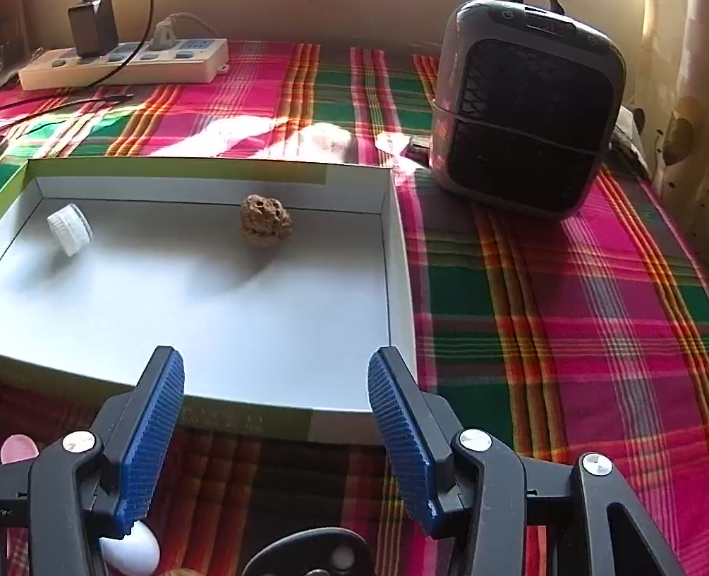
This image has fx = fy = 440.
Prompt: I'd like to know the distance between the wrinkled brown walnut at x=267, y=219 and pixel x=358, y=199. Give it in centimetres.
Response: 6.2 cm.

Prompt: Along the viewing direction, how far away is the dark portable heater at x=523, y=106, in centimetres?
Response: 22.3 cm.

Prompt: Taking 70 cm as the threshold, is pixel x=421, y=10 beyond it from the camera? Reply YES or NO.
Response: NO.

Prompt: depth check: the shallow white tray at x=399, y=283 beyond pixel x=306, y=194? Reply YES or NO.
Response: NO.

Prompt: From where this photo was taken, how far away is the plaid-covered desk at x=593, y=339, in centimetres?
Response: 22.4 cm.

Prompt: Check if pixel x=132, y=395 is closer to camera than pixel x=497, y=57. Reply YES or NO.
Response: YES.

